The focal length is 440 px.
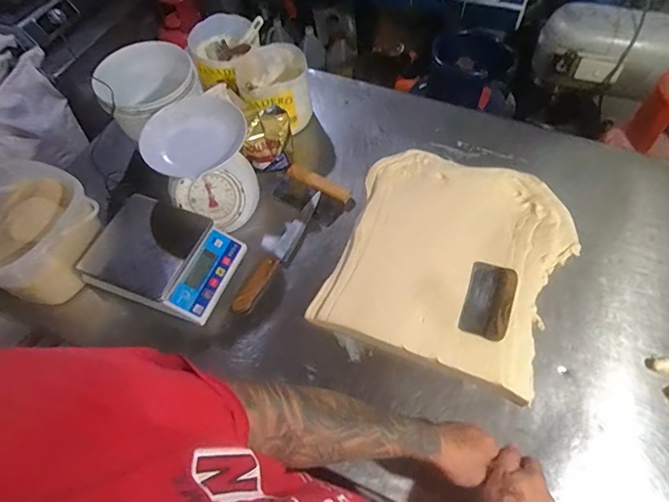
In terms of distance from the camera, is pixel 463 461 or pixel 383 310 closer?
pixel 463 461

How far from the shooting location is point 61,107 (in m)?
1.607

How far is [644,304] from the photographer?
2.565ft

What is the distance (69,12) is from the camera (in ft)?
5.610

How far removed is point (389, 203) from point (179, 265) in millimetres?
422

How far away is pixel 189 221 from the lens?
82.9cm

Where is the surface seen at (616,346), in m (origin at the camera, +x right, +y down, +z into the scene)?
(0.486, 0.164, 0.753)

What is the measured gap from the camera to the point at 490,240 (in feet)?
2.728

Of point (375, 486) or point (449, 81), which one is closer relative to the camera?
point (375, 486)

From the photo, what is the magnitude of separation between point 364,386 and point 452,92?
0.931m

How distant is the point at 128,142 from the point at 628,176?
3.542ft

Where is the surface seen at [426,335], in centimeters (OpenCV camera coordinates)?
(15.8, 14.4, 74.7)

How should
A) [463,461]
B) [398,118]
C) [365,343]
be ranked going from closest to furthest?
[463,461], [365,343], [398,118]

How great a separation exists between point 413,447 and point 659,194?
80.0 centimetres

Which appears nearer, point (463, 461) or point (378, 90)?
point (463, 461)

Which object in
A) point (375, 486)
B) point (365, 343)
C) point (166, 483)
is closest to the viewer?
point (166, 483)

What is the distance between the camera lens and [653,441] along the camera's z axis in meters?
0.680

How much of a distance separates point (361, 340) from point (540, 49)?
1.164 metres

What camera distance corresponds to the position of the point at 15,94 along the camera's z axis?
1482 millimetres

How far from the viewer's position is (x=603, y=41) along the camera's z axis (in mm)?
1285

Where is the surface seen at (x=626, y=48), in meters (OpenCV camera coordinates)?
(0.843, -0.585, 1.261)

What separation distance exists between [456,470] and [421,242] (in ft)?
1.339

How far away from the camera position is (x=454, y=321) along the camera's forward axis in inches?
29.50
